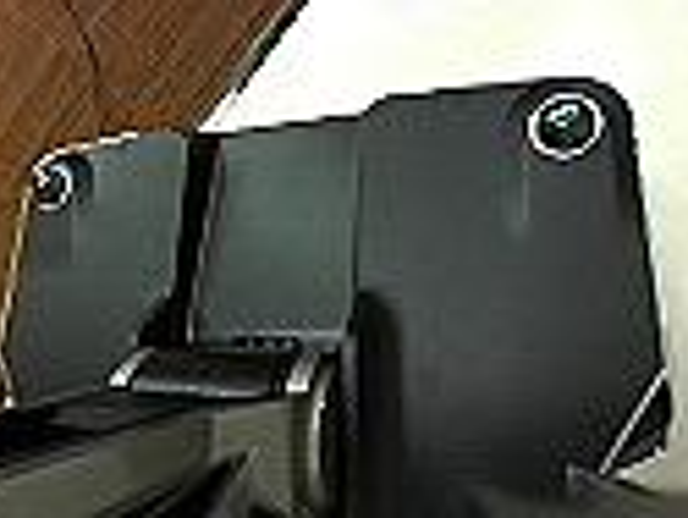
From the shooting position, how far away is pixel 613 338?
37.0cm

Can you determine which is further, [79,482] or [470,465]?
[470,465]

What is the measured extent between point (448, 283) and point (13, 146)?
0.96 metres

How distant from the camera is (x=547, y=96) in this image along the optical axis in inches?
16.33

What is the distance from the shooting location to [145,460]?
0.22 m

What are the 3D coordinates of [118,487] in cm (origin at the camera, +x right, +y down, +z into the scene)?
(-9.3, 9.4, 20.2)

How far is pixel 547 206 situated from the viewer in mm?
403

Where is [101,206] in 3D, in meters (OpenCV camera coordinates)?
(-0.270, -0.058, 0.550)

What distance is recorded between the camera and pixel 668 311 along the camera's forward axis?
0.60 meters

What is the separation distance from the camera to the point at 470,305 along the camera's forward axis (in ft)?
1.31

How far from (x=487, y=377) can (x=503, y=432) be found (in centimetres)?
4.1

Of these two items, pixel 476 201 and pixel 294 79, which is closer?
pixel 476 201

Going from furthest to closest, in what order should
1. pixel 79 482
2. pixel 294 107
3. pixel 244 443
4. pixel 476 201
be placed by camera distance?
pixel 294 107 → pixel 476 201 → pixel 244 443 → pixel 79 482

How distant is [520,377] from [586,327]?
0.06 m

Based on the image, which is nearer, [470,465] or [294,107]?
[470,465]

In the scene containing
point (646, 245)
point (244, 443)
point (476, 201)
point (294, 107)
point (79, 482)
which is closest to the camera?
point (79, 482)

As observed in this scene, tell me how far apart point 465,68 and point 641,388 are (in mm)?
526

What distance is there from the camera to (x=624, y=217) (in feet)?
1.27

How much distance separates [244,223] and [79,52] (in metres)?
0.69

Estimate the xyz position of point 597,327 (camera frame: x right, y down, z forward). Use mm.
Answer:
(189, 52, 375)

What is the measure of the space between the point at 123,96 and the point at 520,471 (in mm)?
882

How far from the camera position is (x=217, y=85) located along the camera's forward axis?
2.772 feet

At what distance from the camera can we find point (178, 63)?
0.88 metres
